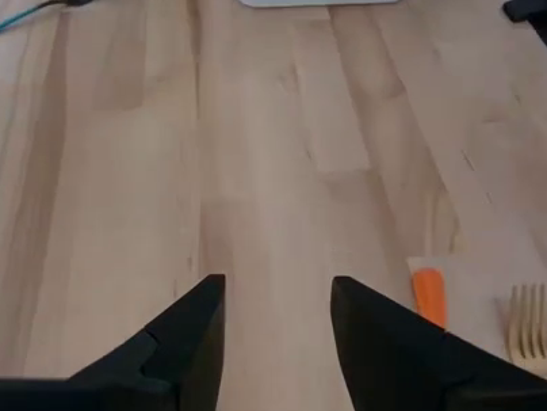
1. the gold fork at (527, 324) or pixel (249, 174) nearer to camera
It's the gold fork at (527, 324).
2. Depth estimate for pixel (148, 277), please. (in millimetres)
I'd estimate 292 millimetres.
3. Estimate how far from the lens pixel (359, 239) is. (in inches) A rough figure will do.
The camera is 12 inches from pixel (359, 239).
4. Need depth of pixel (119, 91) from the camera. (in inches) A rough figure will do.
Around 15 inches.
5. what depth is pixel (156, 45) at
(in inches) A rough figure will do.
About 17 inches.
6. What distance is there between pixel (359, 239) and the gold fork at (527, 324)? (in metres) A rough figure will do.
My estimate is 0.12 metres.
